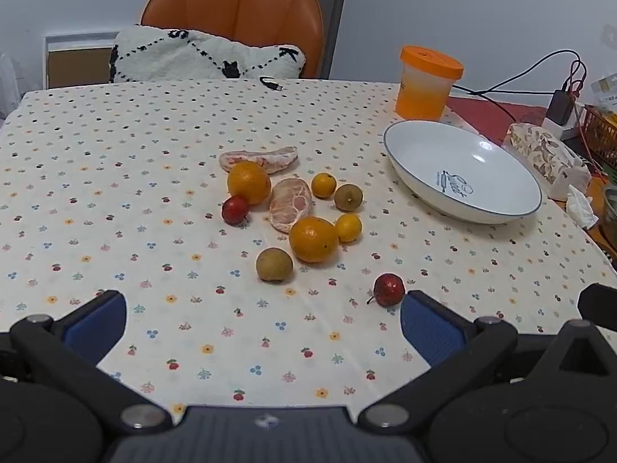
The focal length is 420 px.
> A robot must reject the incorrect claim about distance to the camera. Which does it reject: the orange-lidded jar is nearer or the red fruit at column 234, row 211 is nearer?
The orange-lidded jar is nearer.
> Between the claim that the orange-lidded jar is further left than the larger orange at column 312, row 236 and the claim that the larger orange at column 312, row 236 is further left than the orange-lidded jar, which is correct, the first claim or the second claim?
The second claim.
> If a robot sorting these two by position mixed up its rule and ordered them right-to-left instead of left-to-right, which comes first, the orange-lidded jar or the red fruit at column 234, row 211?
The orange-lidded jar.
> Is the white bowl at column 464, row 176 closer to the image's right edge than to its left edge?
Yes.
